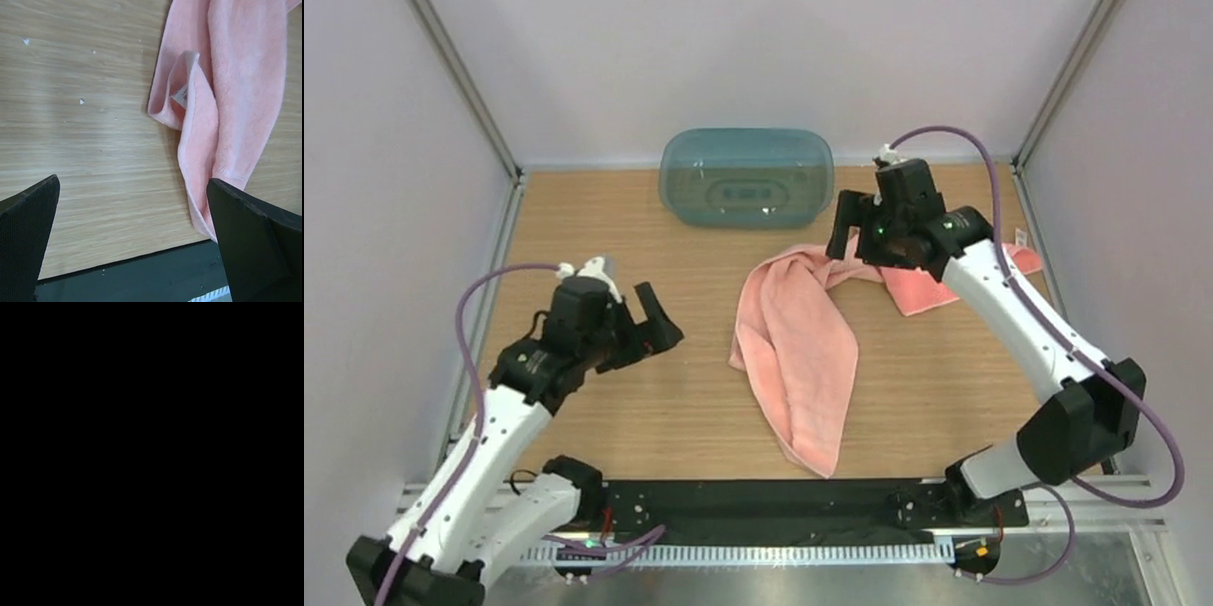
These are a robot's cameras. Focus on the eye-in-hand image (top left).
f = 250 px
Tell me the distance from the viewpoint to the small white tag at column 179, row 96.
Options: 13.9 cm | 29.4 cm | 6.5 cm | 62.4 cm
29.4 cm
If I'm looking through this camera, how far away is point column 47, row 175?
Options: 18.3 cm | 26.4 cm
26.4 cm
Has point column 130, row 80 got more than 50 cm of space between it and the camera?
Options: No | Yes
No
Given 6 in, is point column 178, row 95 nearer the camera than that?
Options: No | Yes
No
